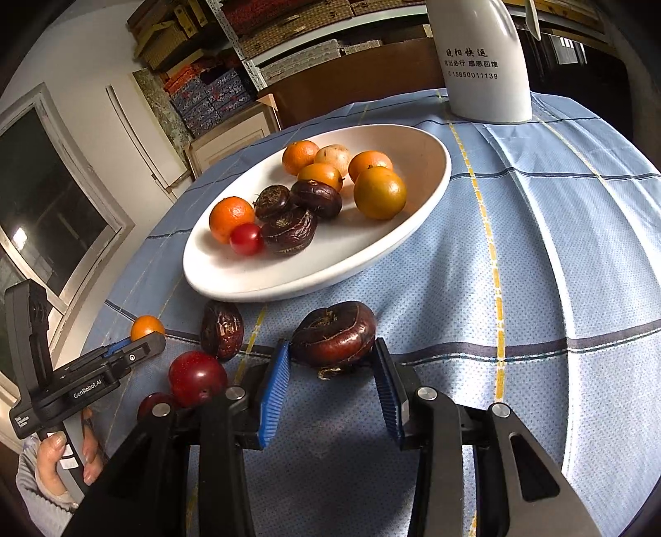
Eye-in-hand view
the spot at (x=531, y=370) observed depth - 8.8 centimetres
the spot at (x=213, y=319) observed depth - 14.8 centimetres
the spot at (x=203, y=188) observed depth - 48.6 centimetres
the spot at (x=495, y=97) observed depth - 21.9 centimetres
the spot at (x=214, y=124) observed depth - 117.8 centimetres
the spot at (x=262, y=322) observed depth - 17.2 centimetres
the spot at (x=457, y=350) distance from lens - 10.8 centimetres
direct distance the spot at (x=262, y=322)–the spot at (x=214, y=124) - 153.6 centimetres
